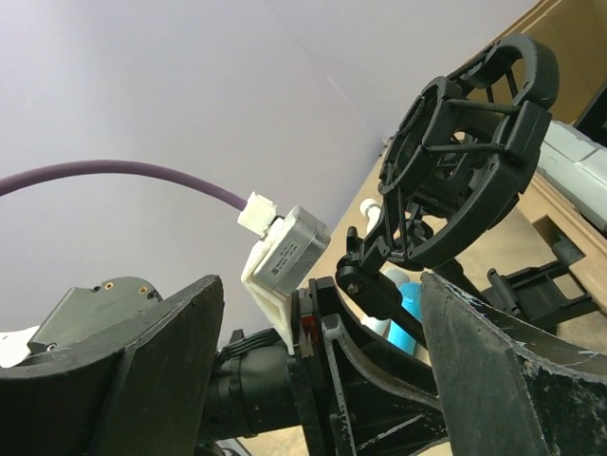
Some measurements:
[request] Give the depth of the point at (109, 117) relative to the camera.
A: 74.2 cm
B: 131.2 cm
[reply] A
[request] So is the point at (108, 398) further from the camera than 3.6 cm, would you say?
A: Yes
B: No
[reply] A
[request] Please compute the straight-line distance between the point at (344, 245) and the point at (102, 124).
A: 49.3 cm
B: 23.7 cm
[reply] A
